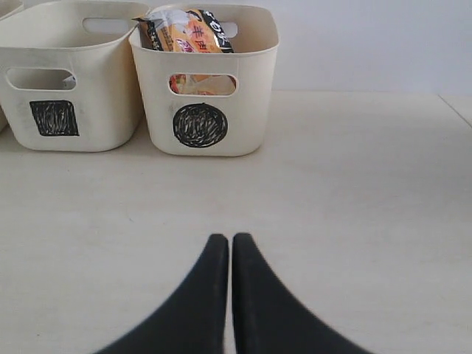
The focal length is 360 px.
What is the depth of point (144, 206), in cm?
40.6
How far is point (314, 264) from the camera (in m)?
0.343
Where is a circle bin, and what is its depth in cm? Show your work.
Position in the image: (230, 127)
Opposite edges: (139, 80), (272, 80)
Size in pixels = 272 - 139 = 133 px
Physical size ≈ 16.0 cm
Depth = focal length × physical size / size in pixels = 360 × 16.0 / 133 = 43.3 cm
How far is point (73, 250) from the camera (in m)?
0.354
